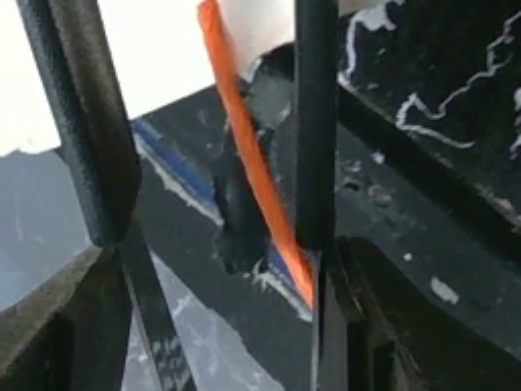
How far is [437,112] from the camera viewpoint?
0.592ft

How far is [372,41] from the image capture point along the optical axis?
185 mm

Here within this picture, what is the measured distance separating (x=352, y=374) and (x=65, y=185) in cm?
28.9

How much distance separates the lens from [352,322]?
0.333 feet

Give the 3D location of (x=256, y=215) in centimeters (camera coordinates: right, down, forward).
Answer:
(-0.1, 0.5, 23.8)

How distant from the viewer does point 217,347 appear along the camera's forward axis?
324mm

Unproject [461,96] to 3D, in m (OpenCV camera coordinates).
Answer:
(0.040, -0.020, 0.173)

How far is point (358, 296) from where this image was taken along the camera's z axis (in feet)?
0.359

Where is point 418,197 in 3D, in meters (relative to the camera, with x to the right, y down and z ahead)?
(0.037, 0.000, 0.203)

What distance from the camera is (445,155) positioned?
185mm

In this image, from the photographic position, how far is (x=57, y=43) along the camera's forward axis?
0.114 metres

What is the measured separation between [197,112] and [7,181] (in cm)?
20.3

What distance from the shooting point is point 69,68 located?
0.381 feet

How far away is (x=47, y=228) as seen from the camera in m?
0.417
